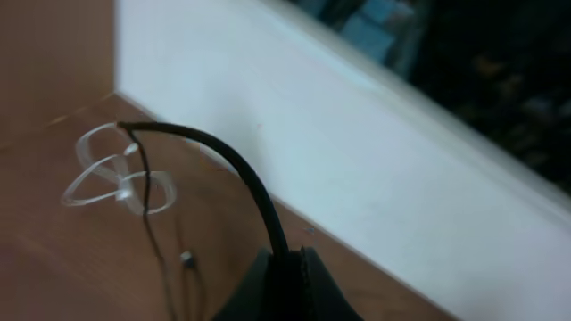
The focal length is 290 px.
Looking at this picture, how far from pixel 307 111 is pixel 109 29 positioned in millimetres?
428

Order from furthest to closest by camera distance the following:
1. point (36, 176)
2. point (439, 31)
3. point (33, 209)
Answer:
1. point (36, 176)
2. point (33, 209)
3. point (439, 31)

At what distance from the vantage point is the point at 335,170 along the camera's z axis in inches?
23.13

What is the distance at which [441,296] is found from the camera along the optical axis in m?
0.698

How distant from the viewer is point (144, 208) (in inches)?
22.17

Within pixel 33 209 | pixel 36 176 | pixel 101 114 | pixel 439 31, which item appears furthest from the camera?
pixel 101 114

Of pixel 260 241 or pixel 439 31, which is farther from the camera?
pixel 260 241

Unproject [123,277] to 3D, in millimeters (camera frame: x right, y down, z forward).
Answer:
(-274, 196, 480)

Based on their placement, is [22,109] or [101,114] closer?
[22,109]

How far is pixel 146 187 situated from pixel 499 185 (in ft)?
2.121

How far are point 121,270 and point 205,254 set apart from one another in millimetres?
143

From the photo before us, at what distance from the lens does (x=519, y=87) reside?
43.5 centimetres

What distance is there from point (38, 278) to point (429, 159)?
0.647 m

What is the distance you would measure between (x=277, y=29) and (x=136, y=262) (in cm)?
46.2

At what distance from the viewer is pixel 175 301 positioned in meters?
0.491

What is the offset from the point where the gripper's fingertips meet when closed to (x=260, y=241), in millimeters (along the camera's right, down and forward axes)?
(-56, 140, 532)

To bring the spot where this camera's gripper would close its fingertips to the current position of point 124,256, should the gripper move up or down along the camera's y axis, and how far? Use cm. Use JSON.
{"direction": "down", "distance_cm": 13.2}

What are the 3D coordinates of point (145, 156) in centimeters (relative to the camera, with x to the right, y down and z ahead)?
(-31.0, -1.0, 63.2)

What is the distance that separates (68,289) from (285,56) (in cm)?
50.1

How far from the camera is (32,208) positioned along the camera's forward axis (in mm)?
484

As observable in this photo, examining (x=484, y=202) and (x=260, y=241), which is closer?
(x=484, y=202)

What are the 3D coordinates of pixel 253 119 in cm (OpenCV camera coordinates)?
(-6.8, -8.3, 59.0)

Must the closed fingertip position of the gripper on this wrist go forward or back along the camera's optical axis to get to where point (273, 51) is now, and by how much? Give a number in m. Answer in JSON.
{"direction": "forward", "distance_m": 0.390}

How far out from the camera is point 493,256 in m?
0.562

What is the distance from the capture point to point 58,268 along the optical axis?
451mm

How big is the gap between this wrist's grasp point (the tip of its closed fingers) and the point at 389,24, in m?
0.454

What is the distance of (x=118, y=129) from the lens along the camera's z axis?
0.643 meters
